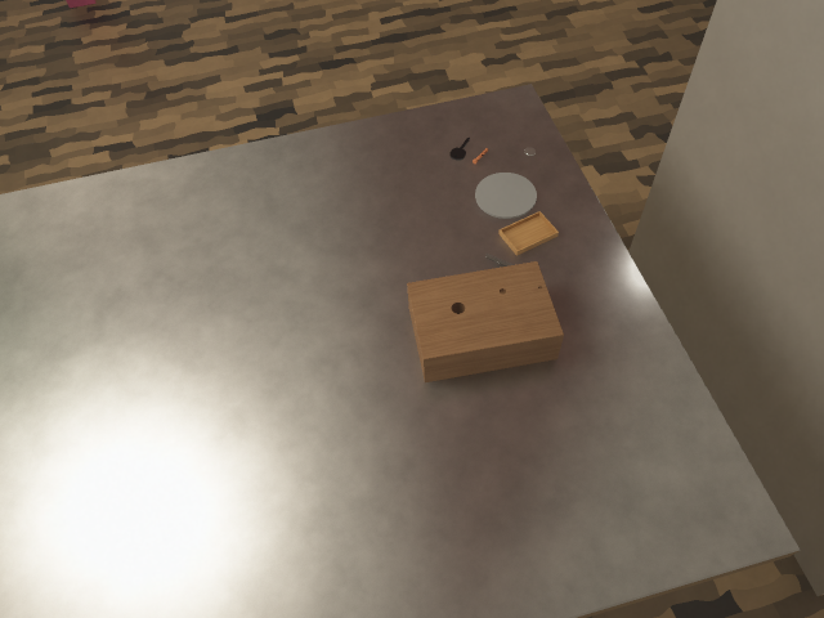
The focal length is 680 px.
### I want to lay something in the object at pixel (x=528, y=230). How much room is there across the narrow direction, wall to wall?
0.045 m

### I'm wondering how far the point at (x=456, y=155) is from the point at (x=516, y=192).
0.127 m

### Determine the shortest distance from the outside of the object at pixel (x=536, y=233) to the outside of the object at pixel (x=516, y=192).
0.013 m

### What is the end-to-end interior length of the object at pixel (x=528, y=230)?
0.069 m

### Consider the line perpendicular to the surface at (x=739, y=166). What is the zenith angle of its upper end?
90 degrees

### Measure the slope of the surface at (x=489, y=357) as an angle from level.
90 degrees

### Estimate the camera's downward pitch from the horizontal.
56 degrees

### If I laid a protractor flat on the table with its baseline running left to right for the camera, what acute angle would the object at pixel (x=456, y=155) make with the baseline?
61 degrees

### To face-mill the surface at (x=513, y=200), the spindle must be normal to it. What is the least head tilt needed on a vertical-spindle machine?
0 degrees

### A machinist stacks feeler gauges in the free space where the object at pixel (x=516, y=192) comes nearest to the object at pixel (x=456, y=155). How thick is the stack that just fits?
0.058 m

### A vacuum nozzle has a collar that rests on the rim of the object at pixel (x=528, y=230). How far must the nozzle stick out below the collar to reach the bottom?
0.008 m

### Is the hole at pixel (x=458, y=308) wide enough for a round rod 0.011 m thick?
Yes

